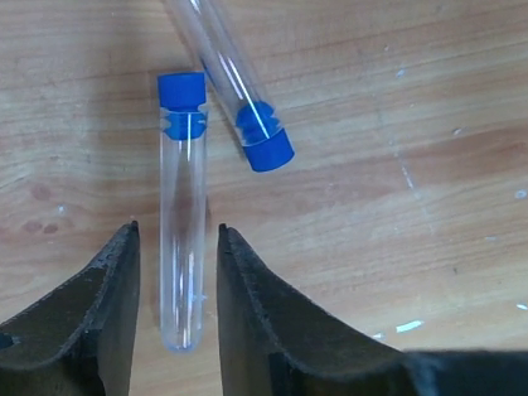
Looking at the picture, what's the actual width of the tiny blue-capped tube at [183, 86]? No need to be exact.
=> 13 mm
